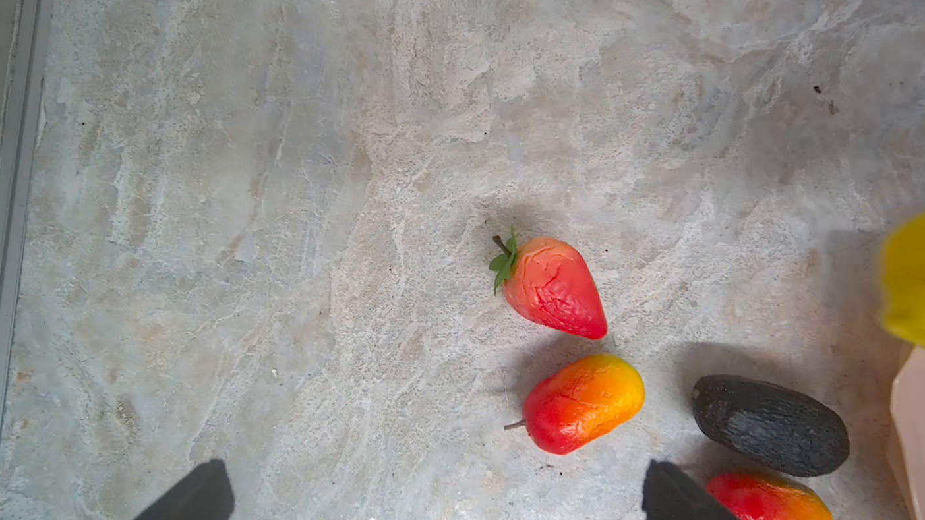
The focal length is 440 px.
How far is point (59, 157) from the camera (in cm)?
29.4
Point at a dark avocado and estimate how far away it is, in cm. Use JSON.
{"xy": [767, 422], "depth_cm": 27.4}
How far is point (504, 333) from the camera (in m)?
0.30
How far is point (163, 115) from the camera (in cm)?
30.2
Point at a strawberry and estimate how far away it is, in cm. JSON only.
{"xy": [543, 273], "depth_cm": 26.5}
